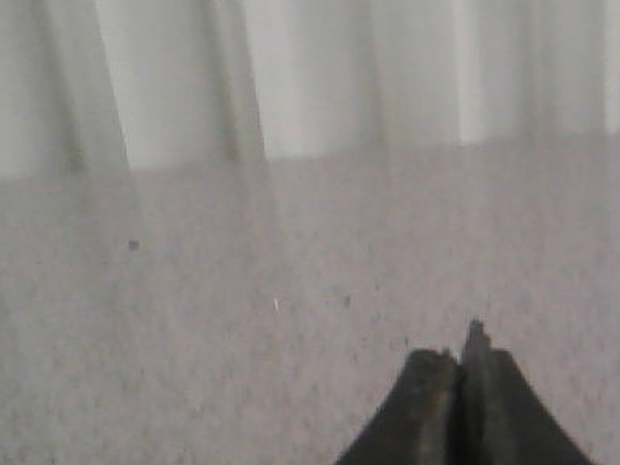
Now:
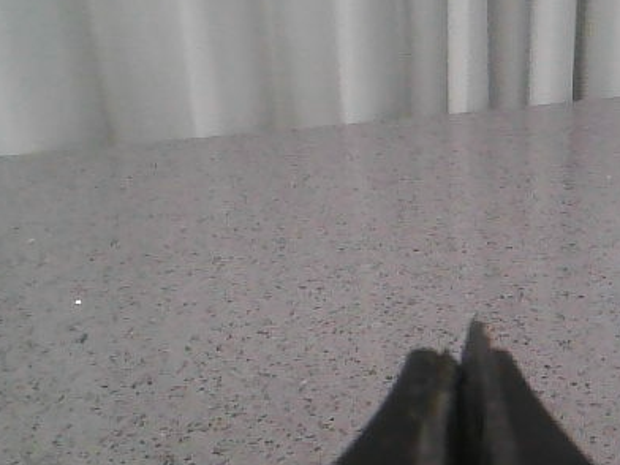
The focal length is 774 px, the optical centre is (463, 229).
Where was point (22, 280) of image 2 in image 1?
[298, 251]
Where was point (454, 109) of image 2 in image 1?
out of view
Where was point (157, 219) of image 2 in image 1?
[420, 208]
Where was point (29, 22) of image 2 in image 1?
[322, 36]
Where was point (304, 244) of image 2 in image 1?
[566, 233]
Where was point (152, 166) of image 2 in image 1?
[418, 169]
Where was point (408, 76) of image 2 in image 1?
out of view
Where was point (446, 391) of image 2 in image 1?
on the gripper
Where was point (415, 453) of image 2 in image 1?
on the gripper
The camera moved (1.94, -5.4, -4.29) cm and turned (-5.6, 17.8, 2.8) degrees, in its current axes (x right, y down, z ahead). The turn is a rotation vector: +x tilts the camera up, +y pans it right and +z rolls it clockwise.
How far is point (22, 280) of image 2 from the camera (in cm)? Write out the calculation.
In image 1: (298, 251)
Lens distortion: small
Without the rotation = (298, 251) rotated by (5.6, -17.8, -2.8) degrees = (18, 188)
Shift in y = 188 − 280 = -92 px
Pixels from centre = 188 − 229 = -41 px
Depth = (focal length × move down − pixels from centre × move ahead) / shift = (774 × (-5.4) − (-41) × (-4.29)) / (-92) = (-4179.6 − 175.89) / (-92) = -4355.49 / (-92) = 47.3 cm
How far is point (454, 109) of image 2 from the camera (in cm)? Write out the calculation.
In image 1: out of view, so can't triangulate
Depth ≈ 78.3 cm
